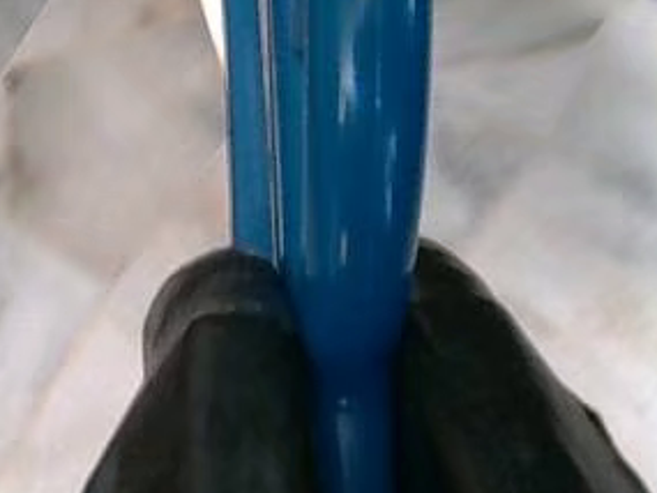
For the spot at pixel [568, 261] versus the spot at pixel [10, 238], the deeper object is the spot at pixel [10, 238].
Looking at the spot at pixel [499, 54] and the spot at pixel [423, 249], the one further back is the spot at pixel [499, 54].
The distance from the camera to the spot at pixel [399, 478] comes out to 70 mm.
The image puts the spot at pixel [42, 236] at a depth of 960 mm.
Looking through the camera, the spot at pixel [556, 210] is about 852 mm away.
